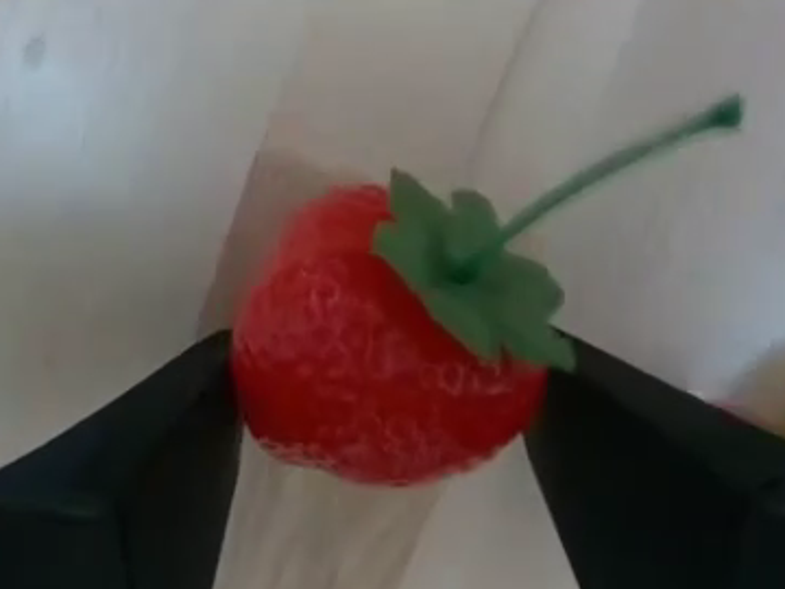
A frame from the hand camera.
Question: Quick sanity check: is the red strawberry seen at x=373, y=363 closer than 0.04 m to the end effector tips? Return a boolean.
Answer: true

